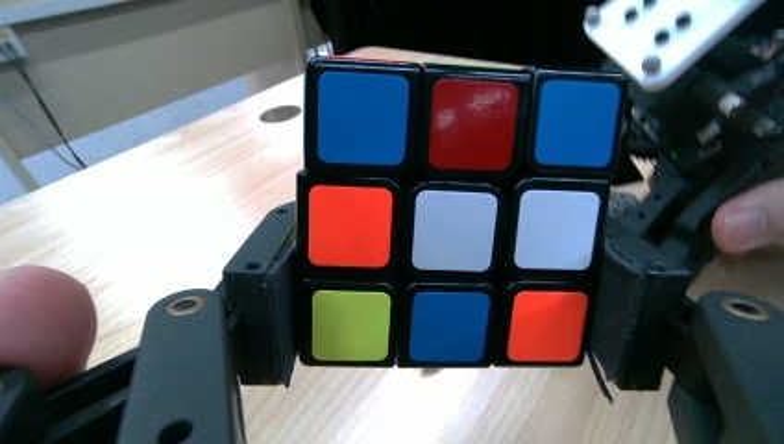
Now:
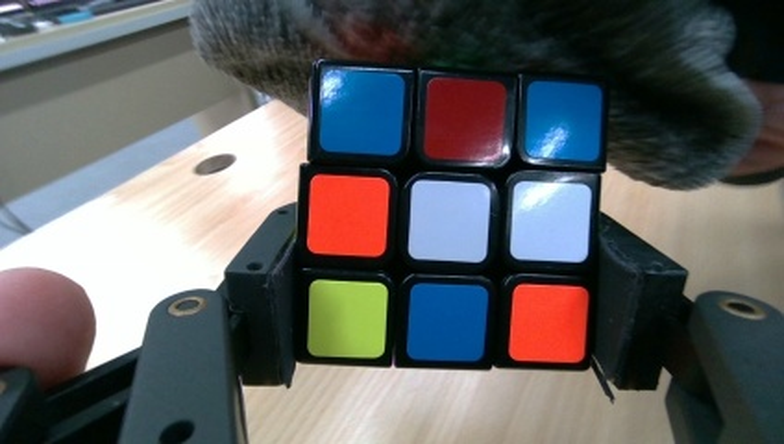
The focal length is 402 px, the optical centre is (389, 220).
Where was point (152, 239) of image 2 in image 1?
[207, 183]
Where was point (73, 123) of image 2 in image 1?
[131, 70]
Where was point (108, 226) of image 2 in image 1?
[165, 166]
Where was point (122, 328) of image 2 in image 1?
[175, 264]
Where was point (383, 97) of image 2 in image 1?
moved
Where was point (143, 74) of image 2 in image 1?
[201, 29]
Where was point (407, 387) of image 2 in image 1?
hidden
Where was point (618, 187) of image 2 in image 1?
hidden
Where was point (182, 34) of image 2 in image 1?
out of view
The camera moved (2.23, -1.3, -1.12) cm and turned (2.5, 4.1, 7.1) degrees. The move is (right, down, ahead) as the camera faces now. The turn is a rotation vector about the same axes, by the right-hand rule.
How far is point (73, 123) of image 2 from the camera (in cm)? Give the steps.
Match in image 1: (131, 70)
Lens distortion: small
Corrected for the turn = (131, 70) rotated by (-2.5, -4.1, -7.1) degrees = (76, 118)
Shift in y = 118 − 123 = -5 px, too small to triangulate
Depth ≈ 128.2 cm
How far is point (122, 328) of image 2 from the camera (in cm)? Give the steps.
Match in image 1: (175, 264)
Lens distortion: small
Corrected for the turn = (175, 264) rotated by (-2.5, -4.1, -7.1) degrees = (144, 313)
Shift in x = 144 − 122 = 22 px
Pixels from centre = 144 − 389 = -245 px
Depth = (focal length × move right − pixels from centre × move ahead) / shift = (402 × 2.23 − (-245) × (-1.12)) / 22 = (896.46 − 274.4) / 22 = 622.06 / 22 = 28.3 cm
